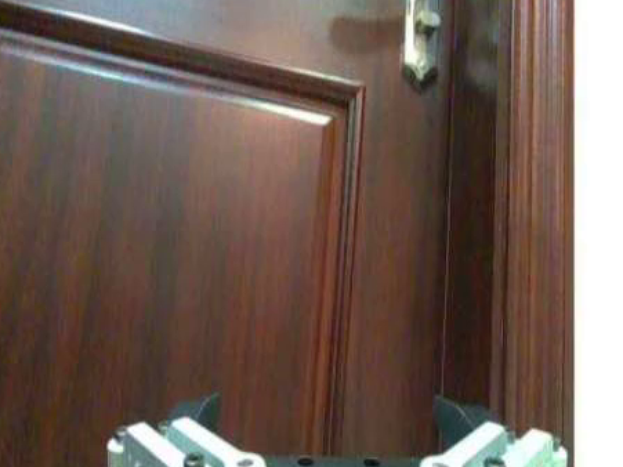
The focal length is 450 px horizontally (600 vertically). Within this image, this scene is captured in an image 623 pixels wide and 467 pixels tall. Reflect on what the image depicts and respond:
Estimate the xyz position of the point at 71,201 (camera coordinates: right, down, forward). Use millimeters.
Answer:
(-249, -25, 461)

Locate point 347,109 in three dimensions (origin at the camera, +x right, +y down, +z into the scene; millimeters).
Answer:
(43, -111, 547)

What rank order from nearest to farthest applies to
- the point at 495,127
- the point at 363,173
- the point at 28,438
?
the point at 28,438
the point at 495,127
the point at 363,173

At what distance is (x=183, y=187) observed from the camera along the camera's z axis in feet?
1.608

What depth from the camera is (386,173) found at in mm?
544

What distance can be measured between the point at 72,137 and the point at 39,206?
0.064 meters

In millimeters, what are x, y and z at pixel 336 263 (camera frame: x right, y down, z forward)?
(28, 26, 521)

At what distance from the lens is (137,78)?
495mm

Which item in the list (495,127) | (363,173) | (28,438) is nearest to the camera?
(28,438)

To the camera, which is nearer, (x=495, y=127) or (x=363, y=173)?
(x=495, y=127)

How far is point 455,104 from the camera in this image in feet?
1.835

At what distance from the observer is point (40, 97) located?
47.0 centimetres

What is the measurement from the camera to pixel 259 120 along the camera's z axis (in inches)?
20.51

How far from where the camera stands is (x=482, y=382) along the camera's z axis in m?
0.448

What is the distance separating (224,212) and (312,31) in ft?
0.649

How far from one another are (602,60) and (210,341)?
497 millimetres

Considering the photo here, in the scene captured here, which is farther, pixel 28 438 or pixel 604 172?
pixel 604 172

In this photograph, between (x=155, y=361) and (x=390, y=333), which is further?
(x=390, y=333)

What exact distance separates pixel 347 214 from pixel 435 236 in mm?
111

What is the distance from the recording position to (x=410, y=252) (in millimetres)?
537

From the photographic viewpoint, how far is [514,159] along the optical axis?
46.1 centimetres

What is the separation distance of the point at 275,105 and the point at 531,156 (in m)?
0.279

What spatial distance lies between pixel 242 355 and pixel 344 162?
0.678ft
